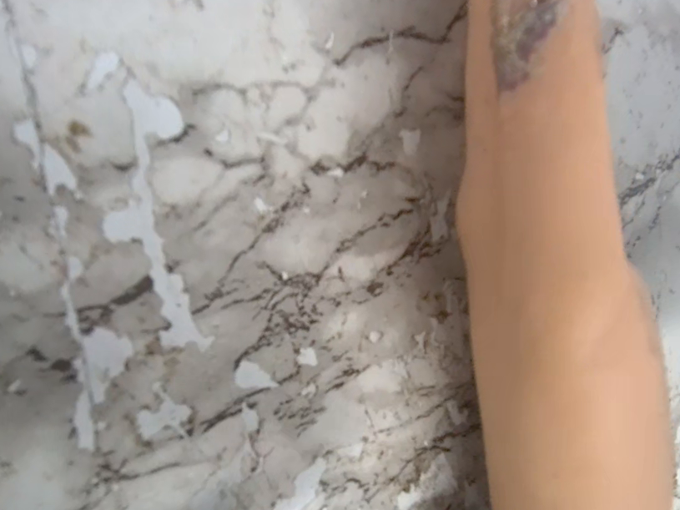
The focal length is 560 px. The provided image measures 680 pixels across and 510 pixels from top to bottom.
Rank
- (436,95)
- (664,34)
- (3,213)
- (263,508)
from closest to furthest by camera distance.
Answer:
(3,213), (263,508), (436,95), (664,34)

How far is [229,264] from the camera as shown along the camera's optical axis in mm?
110

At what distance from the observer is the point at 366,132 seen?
0.439 ft

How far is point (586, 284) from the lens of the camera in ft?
0.384

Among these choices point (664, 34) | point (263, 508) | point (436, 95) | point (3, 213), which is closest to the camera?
point (3, 213)

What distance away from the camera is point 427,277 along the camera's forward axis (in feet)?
0.478

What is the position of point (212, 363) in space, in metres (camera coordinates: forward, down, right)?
(0.107, 0.020, -0.025)

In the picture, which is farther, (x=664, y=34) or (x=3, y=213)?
(x=664, y=34)

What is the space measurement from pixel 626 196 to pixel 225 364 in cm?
16.3

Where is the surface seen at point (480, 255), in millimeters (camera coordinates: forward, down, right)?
(128, 1, 31)

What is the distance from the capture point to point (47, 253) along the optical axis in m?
0.090

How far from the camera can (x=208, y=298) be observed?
0.107m

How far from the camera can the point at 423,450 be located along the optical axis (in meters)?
0.144

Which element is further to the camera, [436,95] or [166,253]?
[436,95]

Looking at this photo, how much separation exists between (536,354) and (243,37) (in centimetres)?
8.4

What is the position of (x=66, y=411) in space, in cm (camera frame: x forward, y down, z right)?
(9.0, 2.5, -4.6)

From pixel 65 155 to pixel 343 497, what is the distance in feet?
0.292

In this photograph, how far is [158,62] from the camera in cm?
10.3

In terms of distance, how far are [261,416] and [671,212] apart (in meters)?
0.193

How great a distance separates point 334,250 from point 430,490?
6.8cm

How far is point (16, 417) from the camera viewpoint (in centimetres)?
8.5

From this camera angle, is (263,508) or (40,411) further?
(263,508)

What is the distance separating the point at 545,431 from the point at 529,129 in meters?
0.059
